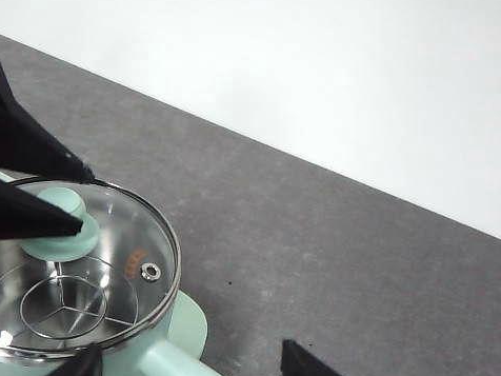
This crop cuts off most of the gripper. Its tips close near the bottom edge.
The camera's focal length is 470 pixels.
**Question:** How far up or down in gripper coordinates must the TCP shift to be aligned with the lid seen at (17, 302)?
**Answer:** 8.0 cm down

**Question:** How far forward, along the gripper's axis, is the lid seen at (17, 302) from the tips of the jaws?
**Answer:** 17.8 cm

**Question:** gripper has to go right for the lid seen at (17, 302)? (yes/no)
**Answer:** no

